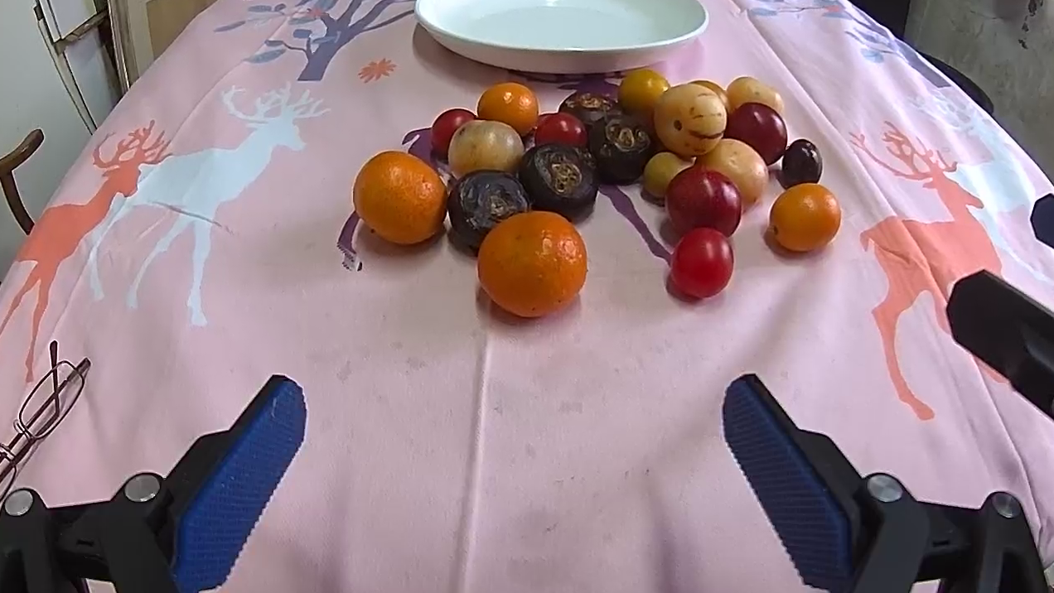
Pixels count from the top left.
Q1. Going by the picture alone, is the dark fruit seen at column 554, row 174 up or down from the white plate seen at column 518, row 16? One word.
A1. down

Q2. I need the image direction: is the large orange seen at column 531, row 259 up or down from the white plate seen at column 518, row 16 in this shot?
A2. down

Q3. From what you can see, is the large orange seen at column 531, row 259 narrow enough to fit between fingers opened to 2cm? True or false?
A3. False

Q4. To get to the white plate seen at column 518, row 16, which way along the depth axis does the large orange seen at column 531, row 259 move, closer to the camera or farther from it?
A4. farther

